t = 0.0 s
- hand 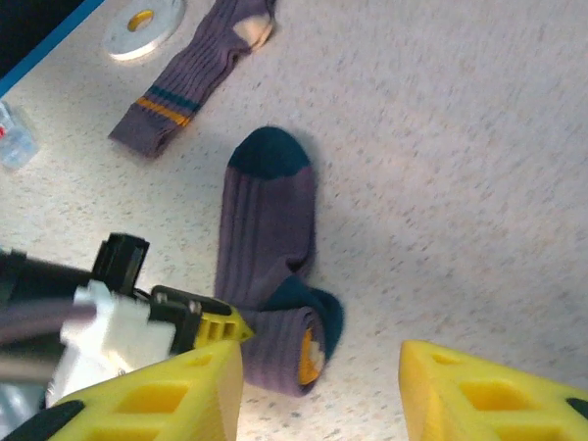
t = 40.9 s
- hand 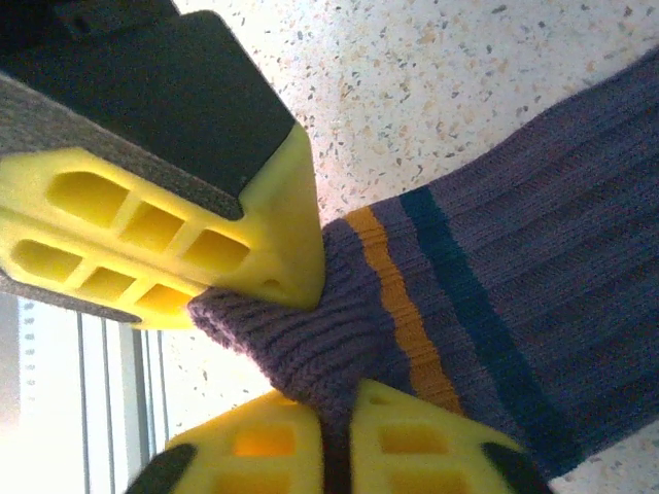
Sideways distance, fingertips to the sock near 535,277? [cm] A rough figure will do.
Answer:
5 right
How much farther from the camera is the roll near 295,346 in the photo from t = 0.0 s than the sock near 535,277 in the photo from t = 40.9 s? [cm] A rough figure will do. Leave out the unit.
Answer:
12
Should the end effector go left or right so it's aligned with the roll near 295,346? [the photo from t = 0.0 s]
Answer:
left
